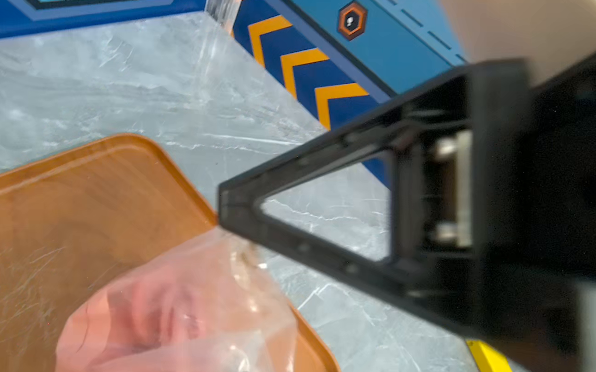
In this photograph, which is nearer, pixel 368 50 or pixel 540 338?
pixel 540 338

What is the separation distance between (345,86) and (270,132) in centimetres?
17.2

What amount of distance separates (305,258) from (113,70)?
36.5 cm

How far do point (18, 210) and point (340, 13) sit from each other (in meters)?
0.470

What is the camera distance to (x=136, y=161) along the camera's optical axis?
0.946ft

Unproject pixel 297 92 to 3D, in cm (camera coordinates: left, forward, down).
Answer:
(0.7, 57.5, -15.3)

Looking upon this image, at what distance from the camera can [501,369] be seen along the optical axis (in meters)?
0.361

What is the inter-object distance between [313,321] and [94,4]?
46.0 cm

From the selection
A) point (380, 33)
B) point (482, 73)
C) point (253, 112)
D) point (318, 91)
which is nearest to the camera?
point (482, 73)

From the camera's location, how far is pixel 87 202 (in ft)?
0.789

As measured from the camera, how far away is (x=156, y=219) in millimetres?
266

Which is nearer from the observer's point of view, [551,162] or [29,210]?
[551,162]

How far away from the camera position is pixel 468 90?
9.0 centimetres

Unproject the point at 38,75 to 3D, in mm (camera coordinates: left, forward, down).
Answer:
(272, 292, -110)

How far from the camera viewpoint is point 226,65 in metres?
0.463

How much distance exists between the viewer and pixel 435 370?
335 mm

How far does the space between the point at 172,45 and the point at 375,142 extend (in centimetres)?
42.2

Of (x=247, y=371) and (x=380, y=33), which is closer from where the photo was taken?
(x=247, y=371)

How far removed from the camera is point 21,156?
0.775 feet

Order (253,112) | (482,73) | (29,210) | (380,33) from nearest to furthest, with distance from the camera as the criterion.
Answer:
(482,73), (29,210), (253,112), (380,33)

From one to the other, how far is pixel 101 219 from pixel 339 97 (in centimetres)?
41.1

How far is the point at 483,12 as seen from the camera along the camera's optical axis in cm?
11.7

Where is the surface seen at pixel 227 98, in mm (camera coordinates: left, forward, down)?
(99, 420, -110)
